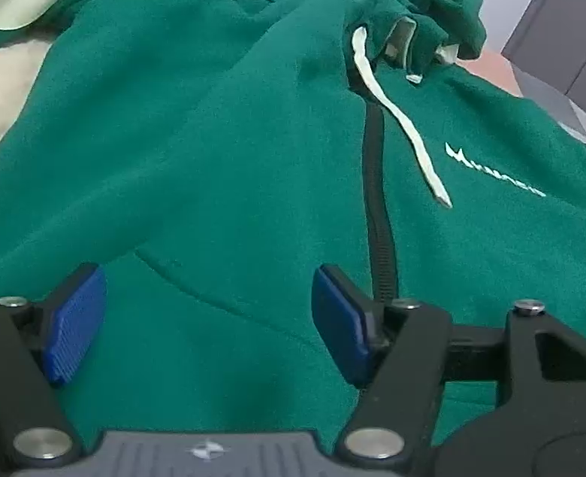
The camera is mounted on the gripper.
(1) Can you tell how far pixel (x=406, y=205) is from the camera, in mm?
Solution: 344 mm
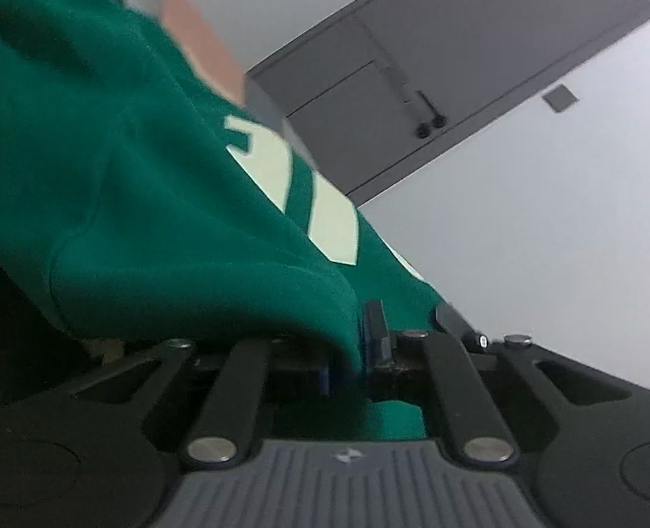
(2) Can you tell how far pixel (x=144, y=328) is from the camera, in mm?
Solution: 115 mm
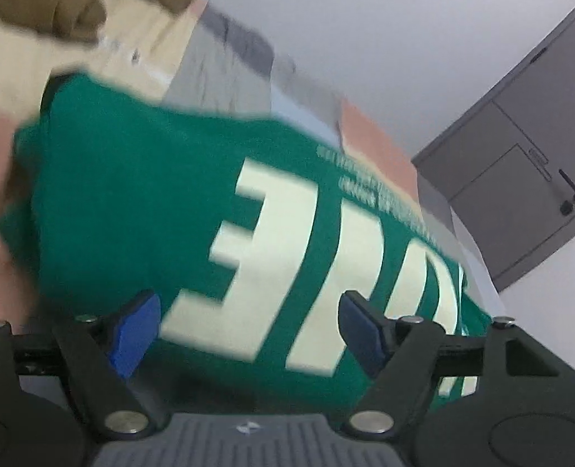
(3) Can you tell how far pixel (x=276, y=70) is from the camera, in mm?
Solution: 716 mm
